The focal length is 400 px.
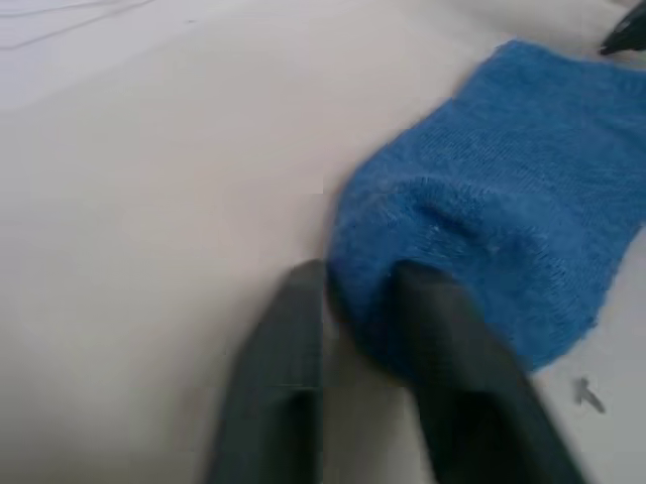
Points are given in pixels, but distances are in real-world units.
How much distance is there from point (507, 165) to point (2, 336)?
0.484ft

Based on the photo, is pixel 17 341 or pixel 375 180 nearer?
pixel 17 341

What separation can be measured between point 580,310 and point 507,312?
0.022 m

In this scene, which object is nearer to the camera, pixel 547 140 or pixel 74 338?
pixel 74 338

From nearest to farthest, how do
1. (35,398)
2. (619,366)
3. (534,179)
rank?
(35,398), (619,366), (534,179)

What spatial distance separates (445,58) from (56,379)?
18.1 cm

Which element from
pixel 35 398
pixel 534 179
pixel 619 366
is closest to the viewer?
pixel 35 398

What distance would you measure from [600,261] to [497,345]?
7.1 centimetres

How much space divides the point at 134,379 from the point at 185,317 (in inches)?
0.65

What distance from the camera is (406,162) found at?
127 mm

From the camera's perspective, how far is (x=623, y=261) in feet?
0.384

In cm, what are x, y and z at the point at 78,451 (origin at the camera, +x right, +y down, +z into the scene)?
(-4.6, 3.9, 7.4)

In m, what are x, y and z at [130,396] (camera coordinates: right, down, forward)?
(-0.039, 0.031, 0.080)

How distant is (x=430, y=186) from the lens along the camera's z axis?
0.101 meters

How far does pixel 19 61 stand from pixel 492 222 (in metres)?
0.165

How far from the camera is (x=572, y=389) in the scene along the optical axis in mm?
95

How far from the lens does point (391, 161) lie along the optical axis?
4.98 inches

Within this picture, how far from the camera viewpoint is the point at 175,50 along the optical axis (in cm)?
15.5

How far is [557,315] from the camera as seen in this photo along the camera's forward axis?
0.096 metres

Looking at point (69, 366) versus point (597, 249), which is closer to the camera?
point (69, 366)

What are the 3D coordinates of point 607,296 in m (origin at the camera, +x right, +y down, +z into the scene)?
(0.078, 0.015, 0.107)

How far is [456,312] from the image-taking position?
6.9 cm

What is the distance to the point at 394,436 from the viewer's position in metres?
0.078
